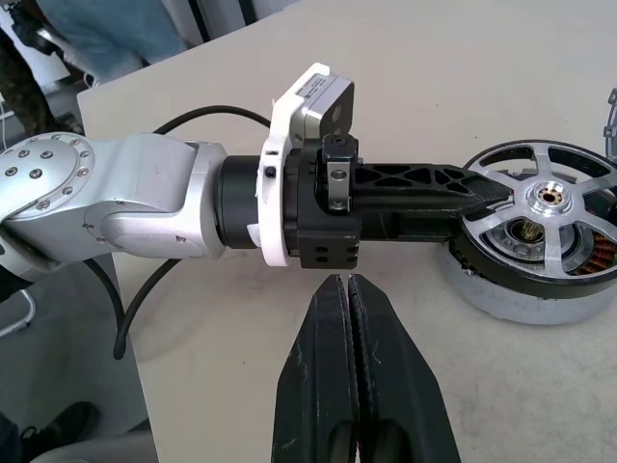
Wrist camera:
The spot at pixel (151, 172) is at a depth of 6.6 inches.
The spot at pixel (357, 394) is at a depth of 2.5 inches.
The spot at pixel (390, 369) is at a depth of 2.6 inches.
